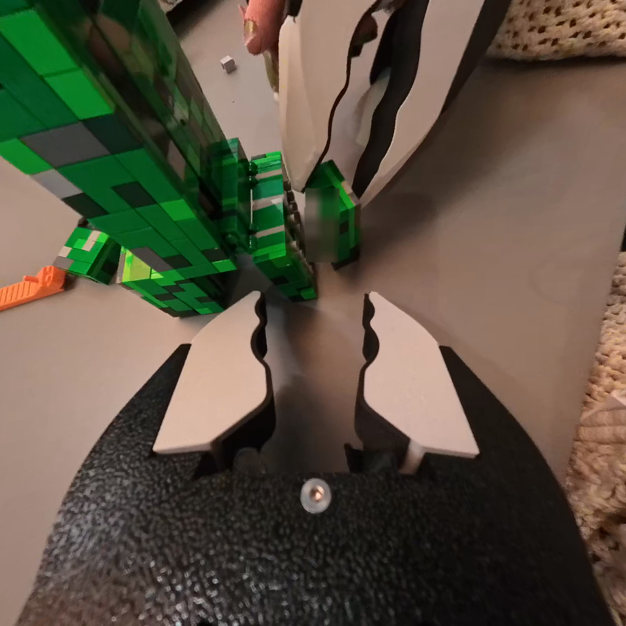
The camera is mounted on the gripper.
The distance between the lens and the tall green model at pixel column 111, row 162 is 2.7 in.
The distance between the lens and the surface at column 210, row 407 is 2.8 in.
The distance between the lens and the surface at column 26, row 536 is 5.4 in.
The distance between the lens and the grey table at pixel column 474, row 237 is 6.1 in.
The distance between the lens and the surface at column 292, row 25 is 3.5 in.
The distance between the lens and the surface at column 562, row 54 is 7.3 in.
